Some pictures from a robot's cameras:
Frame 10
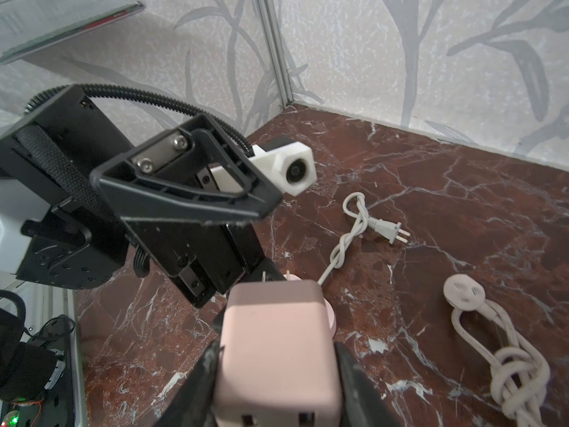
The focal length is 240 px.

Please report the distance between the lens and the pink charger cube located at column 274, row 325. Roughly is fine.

It's about 9 cm away.

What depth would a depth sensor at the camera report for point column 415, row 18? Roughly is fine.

The depth is 43 cm.

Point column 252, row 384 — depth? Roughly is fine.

Roughly 7 cm.

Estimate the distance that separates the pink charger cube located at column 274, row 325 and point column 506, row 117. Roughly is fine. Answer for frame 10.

Close to 53 cm.

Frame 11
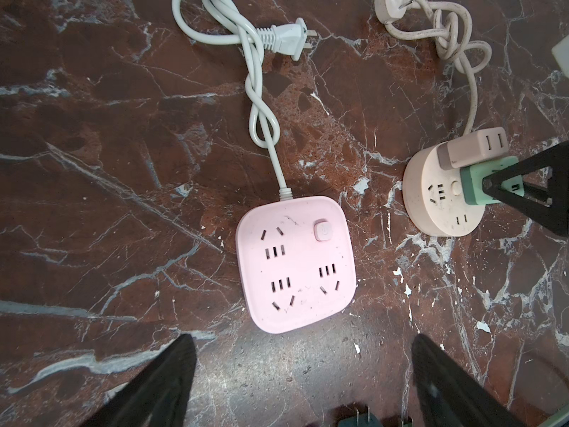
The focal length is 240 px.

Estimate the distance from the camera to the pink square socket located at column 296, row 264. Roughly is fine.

That's 20 cm.

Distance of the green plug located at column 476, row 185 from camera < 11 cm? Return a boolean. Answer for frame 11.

false

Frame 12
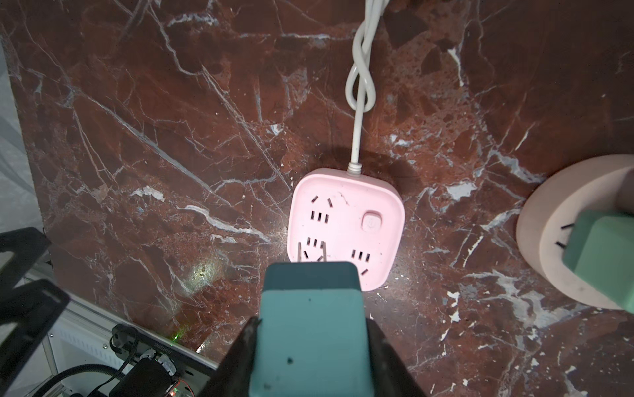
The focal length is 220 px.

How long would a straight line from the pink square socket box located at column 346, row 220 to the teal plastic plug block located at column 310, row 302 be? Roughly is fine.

Just about 12 cm.

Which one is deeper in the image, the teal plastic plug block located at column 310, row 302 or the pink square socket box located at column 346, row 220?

the pink square socket box

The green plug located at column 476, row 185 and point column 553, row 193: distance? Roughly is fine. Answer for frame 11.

That's roughly 7 cm.

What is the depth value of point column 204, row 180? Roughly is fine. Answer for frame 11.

About 21 cm from the camera.

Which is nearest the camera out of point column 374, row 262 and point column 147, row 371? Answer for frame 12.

Pretty sure it's point column 374, row 262.

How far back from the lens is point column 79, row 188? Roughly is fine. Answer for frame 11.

It's 19 cm away.

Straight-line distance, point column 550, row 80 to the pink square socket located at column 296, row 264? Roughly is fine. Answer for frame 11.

About 53 cm.

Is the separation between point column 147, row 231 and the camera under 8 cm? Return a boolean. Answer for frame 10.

false

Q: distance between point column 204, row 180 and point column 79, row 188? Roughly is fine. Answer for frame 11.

Roughly 9 cm.

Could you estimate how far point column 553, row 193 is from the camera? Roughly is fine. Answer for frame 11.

Its depth is about 17 cm.

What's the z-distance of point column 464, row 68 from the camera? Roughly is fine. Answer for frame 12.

17 cm, roughly.

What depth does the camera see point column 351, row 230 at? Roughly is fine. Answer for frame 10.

The camera is 37 cm from point column 351, row 230.

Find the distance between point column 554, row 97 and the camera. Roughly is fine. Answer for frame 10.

Roughly 37 cm.

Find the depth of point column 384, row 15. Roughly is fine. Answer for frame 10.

I'd say 46 cm.

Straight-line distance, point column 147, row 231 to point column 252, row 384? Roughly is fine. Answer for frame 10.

I'd say 10 cm.

